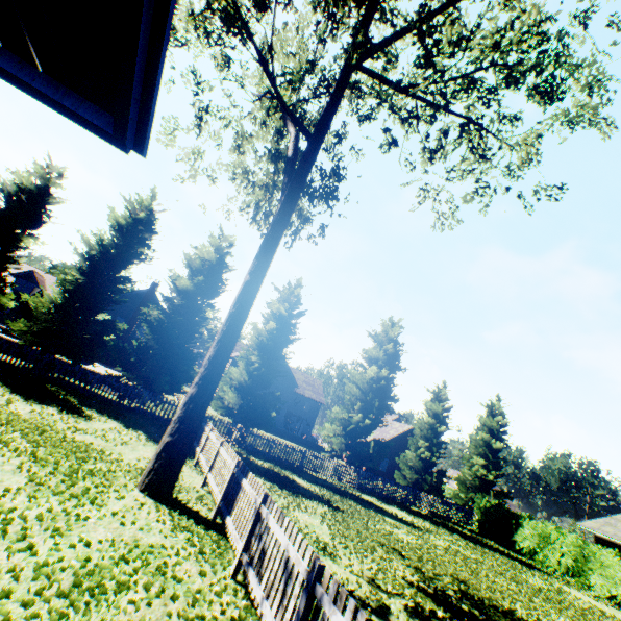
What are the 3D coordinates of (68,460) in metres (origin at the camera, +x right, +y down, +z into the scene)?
(-5.73, 3.55, 8.08)

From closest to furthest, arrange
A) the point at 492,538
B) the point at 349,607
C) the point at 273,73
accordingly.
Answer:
1. the point at 349,607
2. the point at 273,73
3. the point at 492,538

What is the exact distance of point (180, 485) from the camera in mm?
9693

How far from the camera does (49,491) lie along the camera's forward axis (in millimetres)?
6378

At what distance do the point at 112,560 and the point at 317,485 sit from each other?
15.2 meters

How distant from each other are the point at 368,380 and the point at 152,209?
20062 millimetres

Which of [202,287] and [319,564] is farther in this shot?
[202,287]

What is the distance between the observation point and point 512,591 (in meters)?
13.0

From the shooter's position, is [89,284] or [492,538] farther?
[492,538]

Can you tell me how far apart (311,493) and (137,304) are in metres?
38.8

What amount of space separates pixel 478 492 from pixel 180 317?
30.8m

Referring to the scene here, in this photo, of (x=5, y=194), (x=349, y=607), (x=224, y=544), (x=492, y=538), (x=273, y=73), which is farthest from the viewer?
(x=492, y=538)

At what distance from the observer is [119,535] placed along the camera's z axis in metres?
5.92

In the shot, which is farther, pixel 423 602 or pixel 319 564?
pixel 423 602

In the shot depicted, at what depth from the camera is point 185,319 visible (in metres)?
21.1

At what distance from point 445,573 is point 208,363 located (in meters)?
10.7

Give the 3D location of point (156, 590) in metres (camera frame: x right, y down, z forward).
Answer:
(-2.21, 4.05, 4.91)

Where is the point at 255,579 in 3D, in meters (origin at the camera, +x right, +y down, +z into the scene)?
(-0.85, 4.26, 5.32)

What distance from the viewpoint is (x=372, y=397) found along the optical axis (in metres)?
27.1

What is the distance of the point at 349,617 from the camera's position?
3494mm

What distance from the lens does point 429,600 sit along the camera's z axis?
28.0ft

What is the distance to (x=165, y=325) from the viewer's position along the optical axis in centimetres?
1974

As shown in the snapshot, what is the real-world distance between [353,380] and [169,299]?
16.2 m
